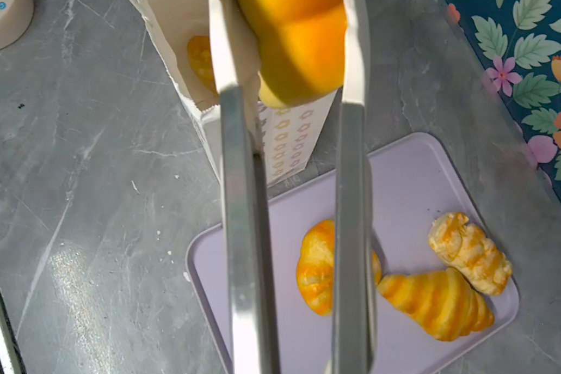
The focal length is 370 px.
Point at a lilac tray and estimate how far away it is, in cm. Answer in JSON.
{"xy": [417, 186], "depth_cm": 51.9}
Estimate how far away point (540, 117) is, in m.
0.55
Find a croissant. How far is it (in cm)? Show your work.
Position in the image: (461, 245)
Edges: (457, 269), (486, 236)
Span in pixels = sqrt((486 - 457)^2 + (269 - 236)^2) = 44 px
Physical span ≈ 5.5 cm
Distance from the camera = focal length * physical span / span in pixels = 370 * 5.5 / 44 = 46.2 cm
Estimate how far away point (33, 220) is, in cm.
44.0
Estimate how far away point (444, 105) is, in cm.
56.1
